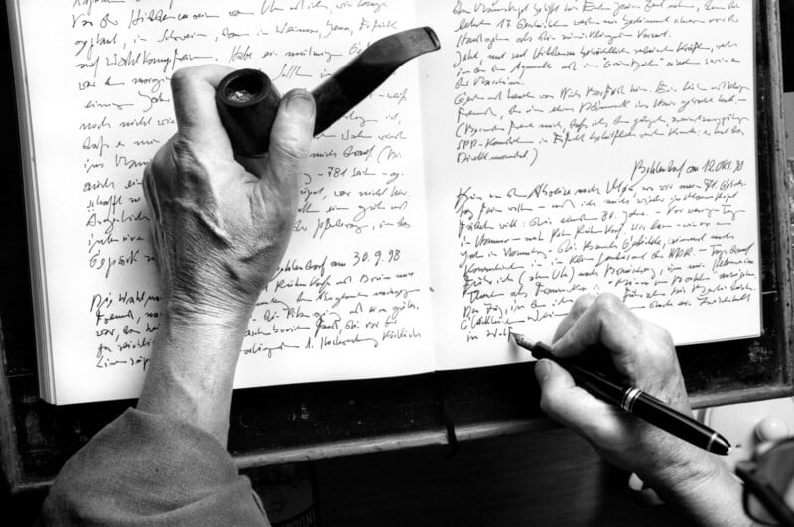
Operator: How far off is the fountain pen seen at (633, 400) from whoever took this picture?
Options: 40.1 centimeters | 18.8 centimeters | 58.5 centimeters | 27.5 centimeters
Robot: 58.5 centimeters
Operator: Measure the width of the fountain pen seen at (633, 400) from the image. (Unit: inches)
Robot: 0.6 inches.
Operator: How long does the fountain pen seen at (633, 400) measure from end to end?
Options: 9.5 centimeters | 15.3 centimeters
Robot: 15.3 centimeters
